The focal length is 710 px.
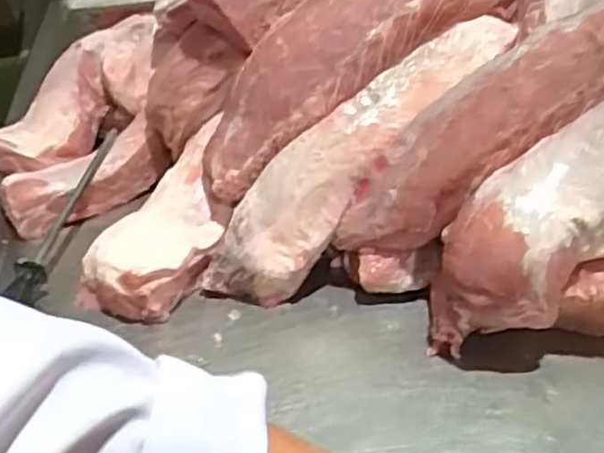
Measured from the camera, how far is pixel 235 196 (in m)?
0.839

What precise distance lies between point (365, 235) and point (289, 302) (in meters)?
0.119

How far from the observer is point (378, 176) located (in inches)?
30.56

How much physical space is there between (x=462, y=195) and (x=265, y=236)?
219mm

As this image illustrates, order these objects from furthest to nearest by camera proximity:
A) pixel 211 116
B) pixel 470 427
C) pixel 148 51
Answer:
pixel 148 51, pixel 211 116, pixel 470 427

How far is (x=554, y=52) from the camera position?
72.3 centimetres

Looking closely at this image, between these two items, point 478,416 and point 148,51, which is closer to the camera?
point 478,416

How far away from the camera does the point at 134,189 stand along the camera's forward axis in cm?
99.1

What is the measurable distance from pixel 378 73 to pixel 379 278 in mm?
232

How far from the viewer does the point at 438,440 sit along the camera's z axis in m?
0.626

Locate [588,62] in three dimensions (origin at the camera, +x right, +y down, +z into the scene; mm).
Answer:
(294, -168, 733)

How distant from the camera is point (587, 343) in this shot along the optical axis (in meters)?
0.724

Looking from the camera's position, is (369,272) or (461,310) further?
(369,272)

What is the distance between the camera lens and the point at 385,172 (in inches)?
30.39

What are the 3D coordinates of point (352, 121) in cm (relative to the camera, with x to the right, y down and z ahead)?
(5.6, -11.8, 79.7)

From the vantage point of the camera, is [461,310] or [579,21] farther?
[579,21]

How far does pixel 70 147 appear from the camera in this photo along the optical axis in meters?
1.076

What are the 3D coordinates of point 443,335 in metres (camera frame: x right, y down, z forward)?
(0.143, 0.110, 0.713)

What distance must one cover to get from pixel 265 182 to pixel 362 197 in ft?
0.361

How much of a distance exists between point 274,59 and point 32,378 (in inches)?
23.81

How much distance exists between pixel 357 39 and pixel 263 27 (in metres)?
0.179

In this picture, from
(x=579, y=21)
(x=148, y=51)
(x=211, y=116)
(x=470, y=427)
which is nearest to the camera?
(x=470, y=427)

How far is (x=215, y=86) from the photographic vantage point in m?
0.920
